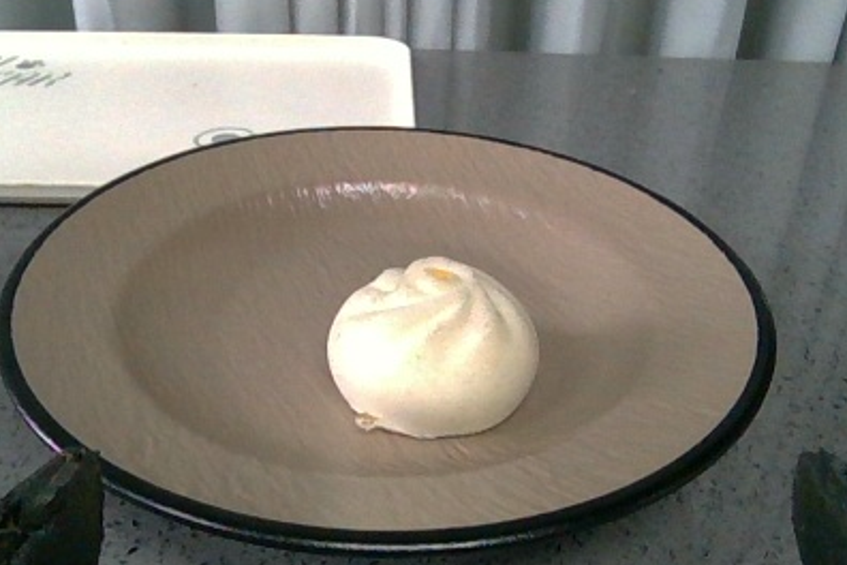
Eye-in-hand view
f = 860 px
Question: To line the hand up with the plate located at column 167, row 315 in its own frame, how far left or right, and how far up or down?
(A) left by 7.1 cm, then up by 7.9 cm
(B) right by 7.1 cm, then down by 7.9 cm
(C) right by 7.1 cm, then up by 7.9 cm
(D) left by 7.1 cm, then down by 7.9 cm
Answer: D

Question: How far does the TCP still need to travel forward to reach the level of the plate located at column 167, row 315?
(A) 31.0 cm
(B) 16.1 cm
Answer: B

